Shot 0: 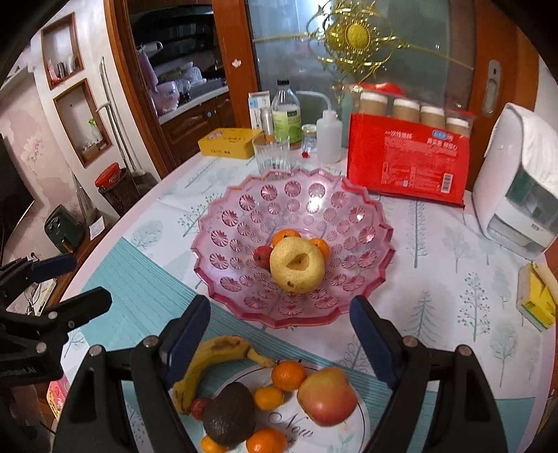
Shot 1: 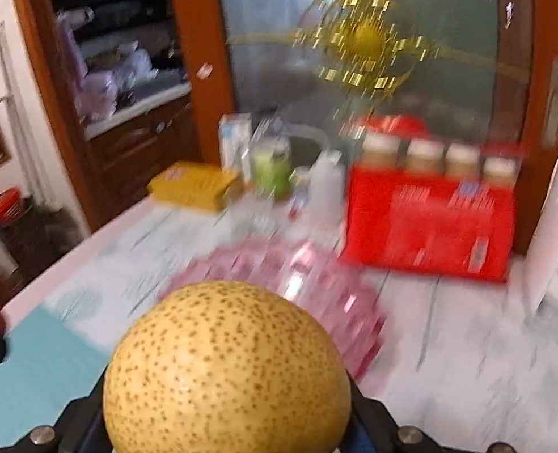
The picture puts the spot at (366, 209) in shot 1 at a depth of 502 millimetres.
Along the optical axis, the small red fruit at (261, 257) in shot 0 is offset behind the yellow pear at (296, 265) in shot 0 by 50 millimetres.
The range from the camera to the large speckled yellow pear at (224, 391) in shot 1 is 59 millimetres.
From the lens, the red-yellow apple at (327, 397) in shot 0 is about 157 millimetres away.
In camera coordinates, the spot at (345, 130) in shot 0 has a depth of 502 millimetres.
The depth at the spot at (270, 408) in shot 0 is 183 millimetres.
